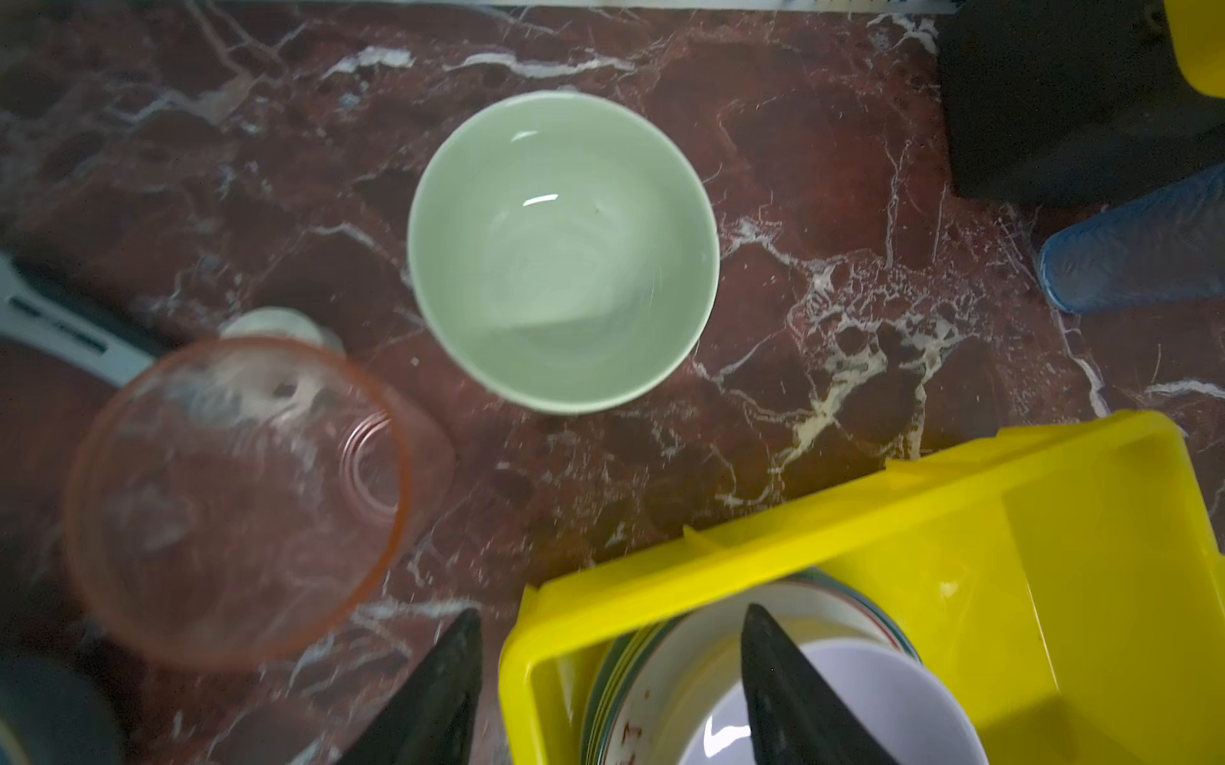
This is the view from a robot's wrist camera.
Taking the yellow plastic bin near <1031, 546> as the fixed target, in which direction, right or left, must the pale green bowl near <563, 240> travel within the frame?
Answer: right
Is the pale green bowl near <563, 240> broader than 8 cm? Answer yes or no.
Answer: yes
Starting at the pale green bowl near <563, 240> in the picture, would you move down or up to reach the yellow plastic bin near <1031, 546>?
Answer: down
